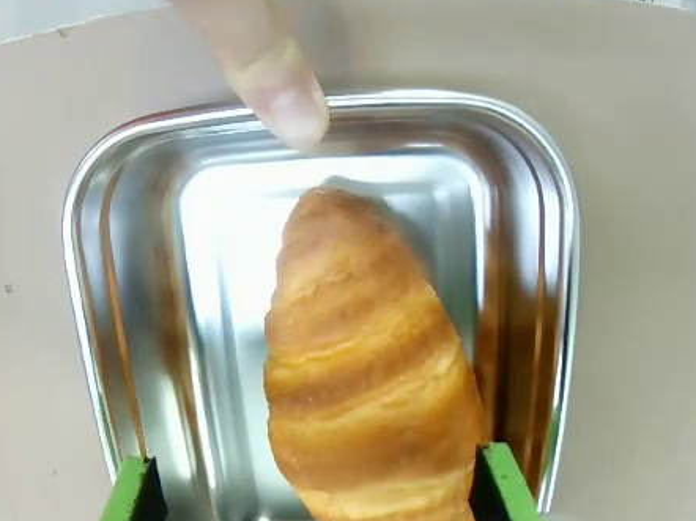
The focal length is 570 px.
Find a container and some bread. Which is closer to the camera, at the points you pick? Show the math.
Container: pixel (122, 394), depth ≈ 16.0 cm
Bread: pixel (370, 381), depth ≈ 13.9 cm
Compare the depths: 13.9 < 16.0
Closer to the camera: bread
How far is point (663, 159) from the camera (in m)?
0.157
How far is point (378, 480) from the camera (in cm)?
14.5
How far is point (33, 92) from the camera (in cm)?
18.2
